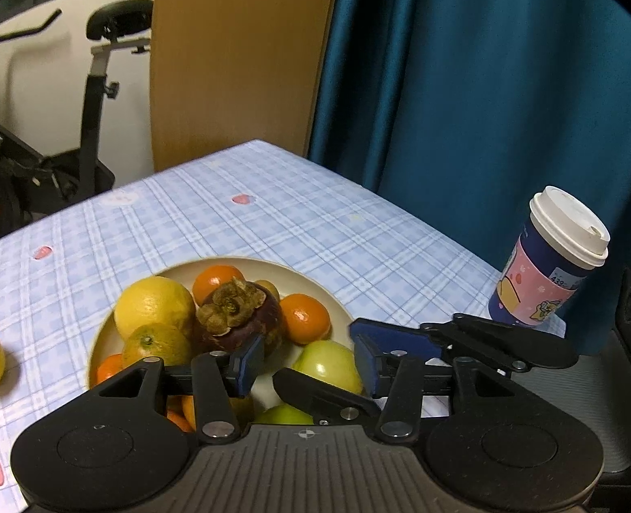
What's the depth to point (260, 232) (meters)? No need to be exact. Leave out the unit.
0.33
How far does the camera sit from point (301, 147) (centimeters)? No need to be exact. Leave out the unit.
61
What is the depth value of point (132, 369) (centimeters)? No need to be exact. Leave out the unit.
8
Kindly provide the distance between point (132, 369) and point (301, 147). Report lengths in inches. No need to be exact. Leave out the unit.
23
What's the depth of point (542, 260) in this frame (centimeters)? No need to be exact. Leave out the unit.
20
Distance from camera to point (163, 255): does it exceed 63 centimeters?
no
